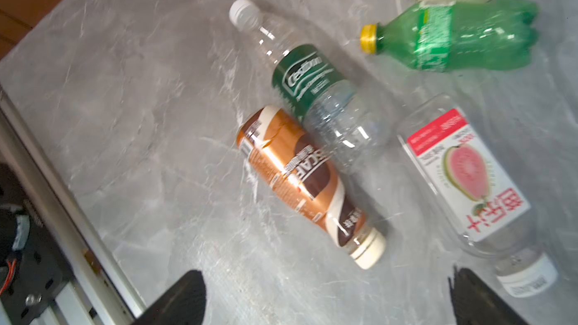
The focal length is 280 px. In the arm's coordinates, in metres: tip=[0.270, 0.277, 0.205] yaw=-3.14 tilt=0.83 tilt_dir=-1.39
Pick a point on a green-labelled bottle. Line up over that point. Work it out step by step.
Green-labelled bottle: at (441, 36)
Going straight down, the gripper lands at: (360, 252)
Offset right in the picture ≈ 0.084 m
Offset up in the picture ≈ 0.174 m
Picture right, in the arm's axes = (cos(yaw), sin(yaw)) = (cos(-3.14), sin(-3.14)) = (-1.000, -0.002)
Picture up, in the arm's axes = (-sin(yaw), cos(yaw)) = (0.002, -1.000)
Move = offset right · picture right + offset up · picture up = 0.084 · (-1.000, -0.002) + 0.174 · (0.002, -1.000) = (-0.084, -0.174) m
Goal = tip + move = (0.270, 0.277) + (-0.084, -0.174) = (0.186, 0.103) m
Distance to move = √((-0.084)² + (-0.174)²) = 0.193 m
Lined up before the move (within 0.02 m)? 0.193 ≥ 0.02, so no
